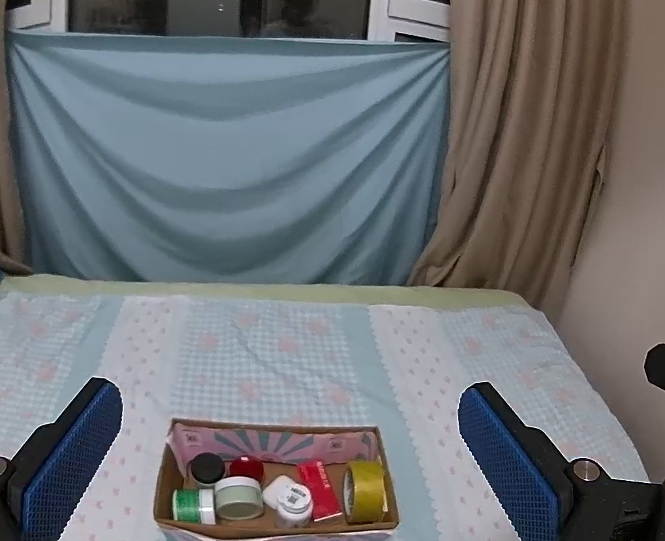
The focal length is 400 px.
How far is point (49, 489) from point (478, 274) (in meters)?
1.169

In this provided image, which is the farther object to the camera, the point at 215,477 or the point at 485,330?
the point at 485,330

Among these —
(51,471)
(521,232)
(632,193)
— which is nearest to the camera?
(51,471)

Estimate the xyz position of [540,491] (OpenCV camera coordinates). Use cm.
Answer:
(4.7, 4.7, 6.9)

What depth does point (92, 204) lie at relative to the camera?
3.388 ft

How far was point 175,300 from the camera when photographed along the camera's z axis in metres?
0.905

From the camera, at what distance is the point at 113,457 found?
1.768 feet

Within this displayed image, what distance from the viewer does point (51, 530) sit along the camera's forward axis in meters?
0.059

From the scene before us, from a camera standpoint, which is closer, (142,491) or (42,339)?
(142,491)

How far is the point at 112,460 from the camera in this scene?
20.96 inches

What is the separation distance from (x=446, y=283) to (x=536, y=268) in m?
0.331

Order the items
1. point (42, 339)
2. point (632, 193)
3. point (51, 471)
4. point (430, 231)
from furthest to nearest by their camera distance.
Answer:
point (430, 231) → point (632, 193) → point (42, 339) → point (51, 471)

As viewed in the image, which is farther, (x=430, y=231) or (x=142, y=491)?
(x=430, y=231)

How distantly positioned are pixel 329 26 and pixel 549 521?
111.6cm

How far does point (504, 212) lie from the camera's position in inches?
40.48

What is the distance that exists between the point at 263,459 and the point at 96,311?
545mm

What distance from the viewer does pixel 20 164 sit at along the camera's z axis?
91.7cm

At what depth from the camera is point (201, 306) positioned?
904 mm

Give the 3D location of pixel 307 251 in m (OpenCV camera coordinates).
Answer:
(-0.079, -0.060, 1.240)

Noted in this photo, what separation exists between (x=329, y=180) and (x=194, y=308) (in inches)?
20.75

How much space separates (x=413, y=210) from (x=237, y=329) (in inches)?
26.27

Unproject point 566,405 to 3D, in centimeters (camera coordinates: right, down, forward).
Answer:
(53.0, 29.6, 75.0)

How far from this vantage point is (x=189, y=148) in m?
1.018
